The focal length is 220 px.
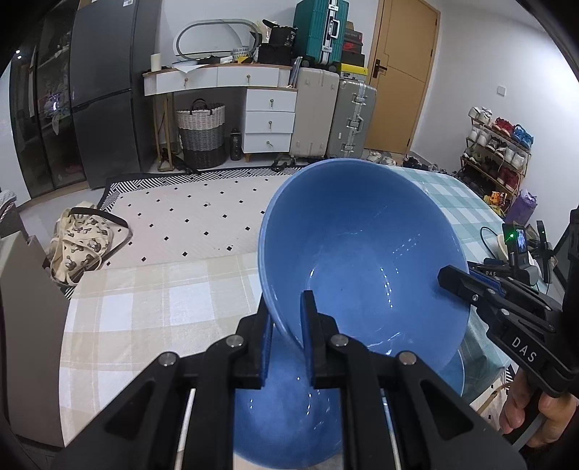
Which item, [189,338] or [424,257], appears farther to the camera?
[189,338]

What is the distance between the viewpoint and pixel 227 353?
0.069 meters

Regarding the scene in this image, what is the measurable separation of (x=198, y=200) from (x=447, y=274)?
122.5 centimetres

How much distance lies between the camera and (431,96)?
1.884 metres

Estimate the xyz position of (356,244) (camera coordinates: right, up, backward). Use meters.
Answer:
(0.062, -0.004, -0.192)

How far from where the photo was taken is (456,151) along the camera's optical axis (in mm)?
1813

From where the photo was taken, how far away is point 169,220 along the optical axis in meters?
1.013

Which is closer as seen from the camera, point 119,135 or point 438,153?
point 119,135

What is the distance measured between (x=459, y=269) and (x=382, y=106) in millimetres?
2540

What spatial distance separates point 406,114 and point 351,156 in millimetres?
1267

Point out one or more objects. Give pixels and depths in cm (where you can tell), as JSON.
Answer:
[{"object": "large blue bowl", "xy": [362, 260], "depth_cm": 19.0}, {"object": "tote bag", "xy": [78, 246]}, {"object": "grey box", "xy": [25, 325]}, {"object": "beige checked tablecloth", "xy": [145, 311], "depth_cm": 31.1}, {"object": "rug", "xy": [188, 221], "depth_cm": 102.9}]

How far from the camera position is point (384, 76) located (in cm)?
169.4

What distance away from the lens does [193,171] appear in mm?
1396

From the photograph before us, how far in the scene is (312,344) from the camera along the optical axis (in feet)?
0.250

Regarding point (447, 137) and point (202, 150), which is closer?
point (202, 150)

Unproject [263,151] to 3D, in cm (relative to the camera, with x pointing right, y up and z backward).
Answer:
(-17.6, 64.5, -153.2)

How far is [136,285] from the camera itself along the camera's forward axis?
0.343 m

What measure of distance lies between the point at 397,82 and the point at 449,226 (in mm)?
2594
